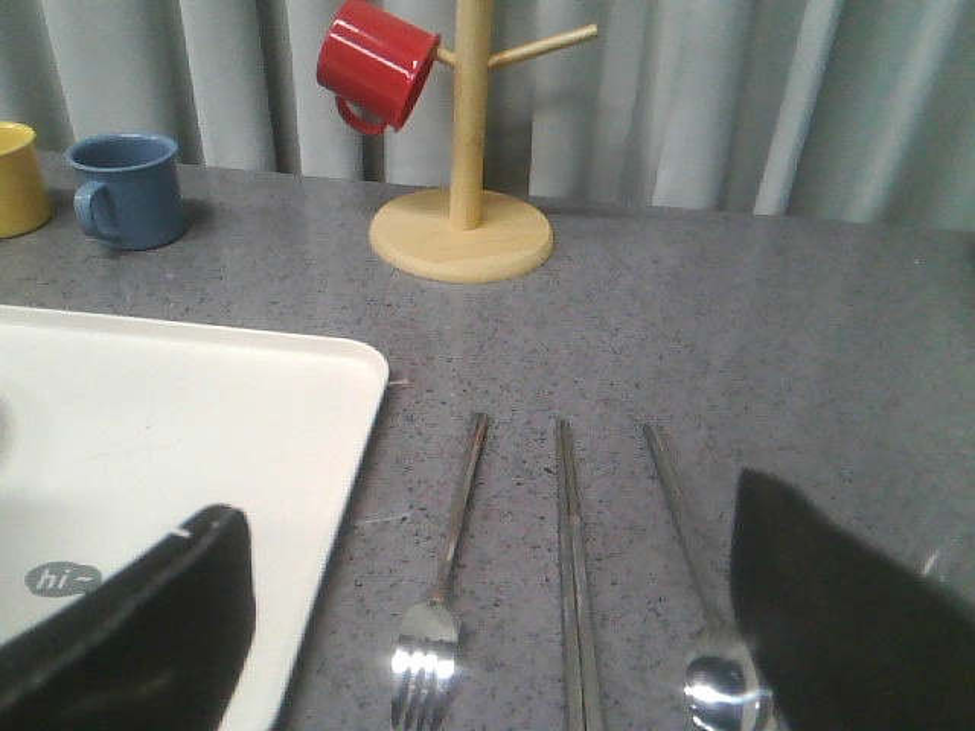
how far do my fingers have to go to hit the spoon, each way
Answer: Right by 9.3 cm, down by 16.4 cm, forward by 13.7 cm.
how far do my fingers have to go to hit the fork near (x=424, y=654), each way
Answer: Left by 2.8 cm, down by 15.3 cm, forward by 14.6 cm.
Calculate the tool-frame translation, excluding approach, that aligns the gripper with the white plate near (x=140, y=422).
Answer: Left by 19.1 cm, down by 11.1 cm.
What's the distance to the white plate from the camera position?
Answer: 41.0 cm.
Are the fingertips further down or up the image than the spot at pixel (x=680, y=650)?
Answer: Up.
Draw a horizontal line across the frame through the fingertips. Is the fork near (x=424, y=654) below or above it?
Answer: Below.
